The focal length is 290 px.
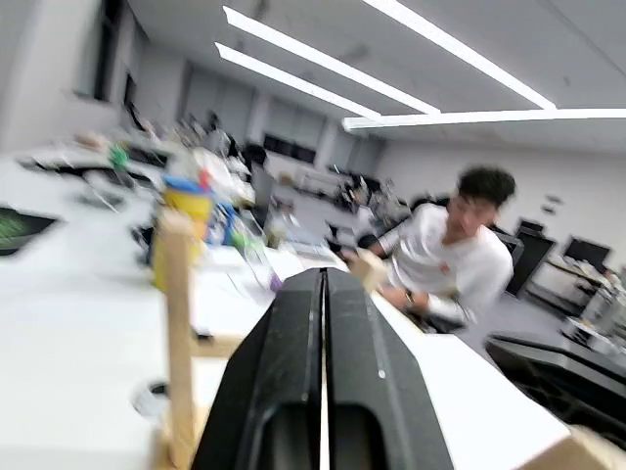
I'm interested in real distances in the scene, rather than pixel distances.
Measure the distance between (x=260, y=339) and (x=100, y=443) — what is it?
31.0cm

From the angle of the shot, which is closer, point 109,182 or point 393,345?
point 393,345

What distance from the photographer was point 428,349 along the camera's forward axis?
0.605 m

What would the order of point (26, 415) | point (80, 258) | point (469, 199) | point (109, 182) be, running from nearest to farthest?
point (26, 415)
point (80, 258)
point (109, 182)
point (469, 199)

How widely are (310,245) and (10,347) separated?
76.8 cm

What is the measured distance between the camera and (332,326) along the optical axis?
0.216 ft

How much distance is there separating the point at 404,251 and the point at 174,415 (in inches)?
45.88

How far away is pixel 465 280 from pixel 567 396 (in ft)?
3.559

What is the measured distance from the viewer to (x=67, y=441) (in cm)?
25.7

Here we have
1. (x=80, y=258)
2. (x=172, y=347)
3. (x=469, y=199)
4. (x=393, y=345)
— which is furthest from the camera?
(x=469, y=199)

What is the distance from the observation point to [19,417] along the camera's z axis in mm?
260

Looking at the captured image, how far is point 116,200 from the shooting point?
0.871 metres

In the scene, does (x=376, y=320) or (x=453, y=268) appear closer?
(x=376, y=320)

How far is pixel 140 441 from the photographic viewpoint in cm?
27.7

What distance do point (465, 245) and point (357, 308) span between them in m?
1.195

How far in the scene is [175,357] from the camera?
0.225m

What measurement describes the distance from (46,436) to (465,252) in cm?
119.3

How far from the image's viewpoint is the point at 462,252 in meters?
1.135

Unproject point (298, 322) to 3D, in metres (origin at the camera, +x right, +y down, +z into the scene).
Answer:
(-0.005, 0.015, 0.067)

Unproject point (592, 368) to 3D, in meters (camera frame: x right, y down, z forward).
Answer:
(0.131, 0.054, 0.141)

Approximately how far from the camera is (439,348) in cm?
62.3

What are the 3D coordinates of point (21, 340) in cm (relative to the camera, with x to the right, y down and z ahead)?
(-34.3, 9.6, 33.7)

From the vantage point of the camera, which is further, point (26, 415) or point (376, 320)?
point (26, 415)
